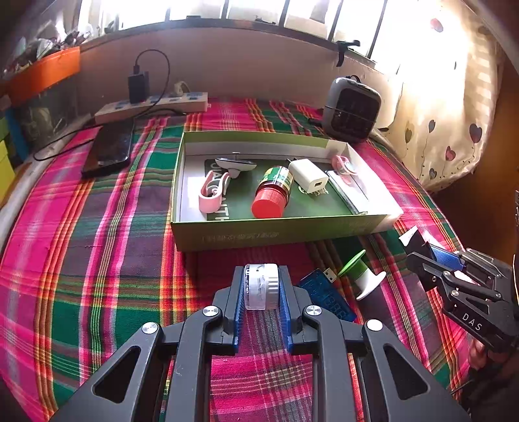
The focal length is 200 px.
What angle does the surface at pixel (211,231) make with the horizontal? 87 degrees.
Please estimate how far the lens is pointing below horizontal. 46 degrees.
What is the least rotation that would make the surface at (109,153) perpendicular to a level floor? 89 degrees.
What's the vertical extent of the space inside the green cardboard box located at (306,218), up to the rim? 3.6cm.
